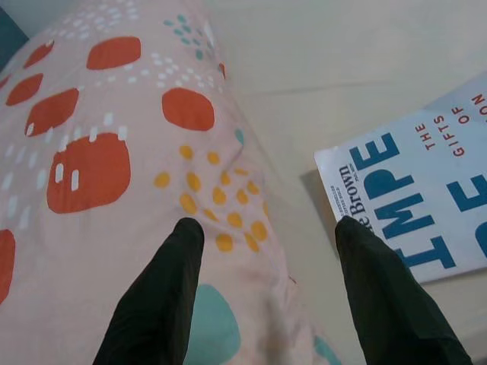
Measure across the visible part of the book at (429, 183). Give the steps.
Real size ≈ 13.9 cm
Endpoints: (399, 119), (470, 270)
Apparent size = √((470 - 399)² + (270 - 119)²) = 167 px
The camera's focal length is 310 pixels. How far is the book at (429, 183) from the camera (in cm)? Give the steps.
Depth = focal length × real size / apparent size = 310 × 13.9 / 167 = 25.8 cm
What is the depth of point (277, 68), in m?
0.44
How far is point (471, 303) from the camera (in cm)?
22.8
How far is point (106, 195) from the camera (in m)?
0.21
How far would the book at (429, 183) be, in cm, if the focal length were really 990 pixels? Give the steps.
Depth = focal length × real size / apparent size = 990 × 13.9 / 167 = 82.4 cm
